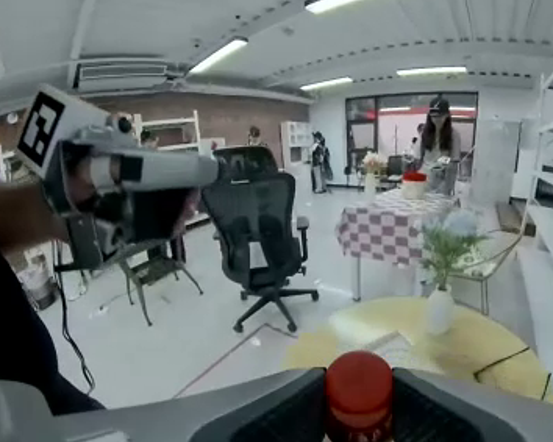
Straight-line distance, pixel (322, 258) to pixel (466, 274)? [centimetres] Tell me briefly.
Somewhere around 169 centimeters.
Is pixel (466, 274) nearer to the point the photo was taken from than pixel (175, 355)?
Yes.
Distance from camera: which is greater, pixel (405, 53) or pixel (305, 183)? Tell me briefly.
Pixel (305, 183) lies farther out.
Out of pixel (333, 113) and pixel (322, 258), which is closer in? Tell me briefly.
That would be pixel (322, 258).
